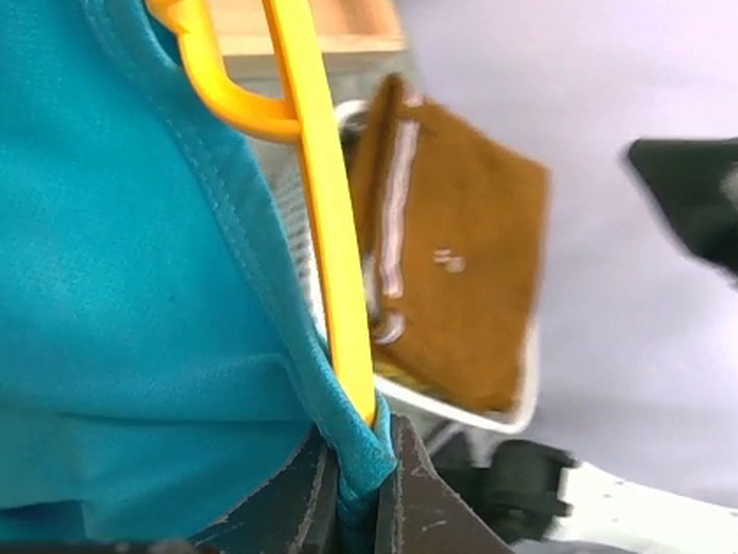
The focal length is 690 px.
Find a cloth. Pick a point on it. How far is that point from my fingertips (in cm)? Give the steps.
Where the fingertips would meet: at (372, 427), depth ≈ 14.9 cm
Cloth: at (450, 204), depth ≈ 61.8 cm
Forward = object depth - fingertip depth = 61.8 - 14.9 = 46.9 cm
Right of the fingertips ≈ 5.1 cm
Down from the fingertips ≈ -14.4 cm
Total distance = √(forward² + right² + down²) = √(46.9² + 5.1² + (-14.4)²) = 49.3 cm
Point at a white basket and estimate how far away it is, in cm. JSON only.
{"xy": [431, 407], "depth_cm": 58.0}
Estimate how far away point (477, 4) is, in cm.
79.3
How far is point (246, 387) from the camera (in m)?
0.140
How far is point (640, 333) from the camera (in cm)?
81.7
